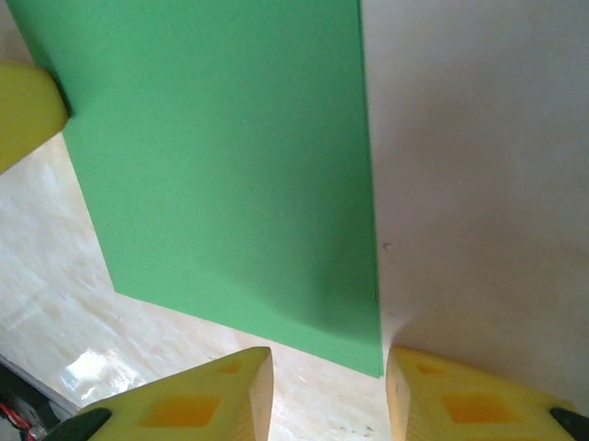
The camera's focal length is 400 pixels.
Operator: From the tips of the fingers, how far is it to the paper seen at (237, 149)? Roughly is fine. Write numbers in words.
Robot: five centimetres
